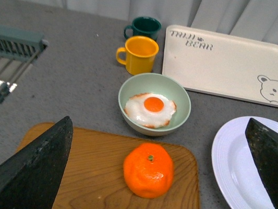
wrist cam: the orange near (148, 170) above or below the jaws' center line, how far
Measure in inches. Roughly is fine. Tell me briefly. 7 inches down in the wrist view.
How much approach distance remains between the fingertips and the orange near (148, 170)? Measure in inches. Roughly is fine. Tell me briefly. 4 inches along the approach axis.
